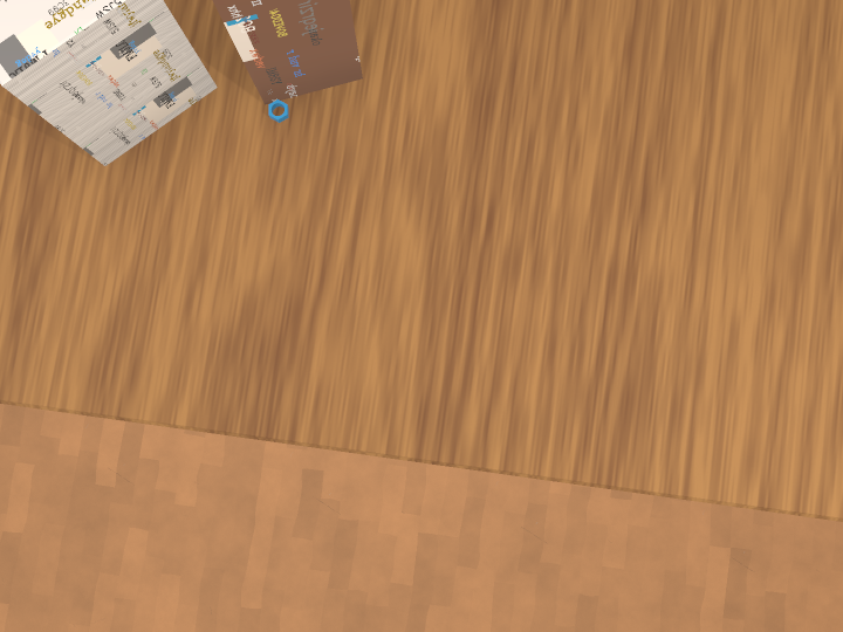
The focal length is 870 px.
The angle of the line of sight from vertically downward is 6°.
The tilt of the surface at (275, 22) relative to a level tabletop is 90°.
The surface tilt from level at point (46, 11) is 0°.
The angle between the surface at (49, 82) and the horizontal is 90°.
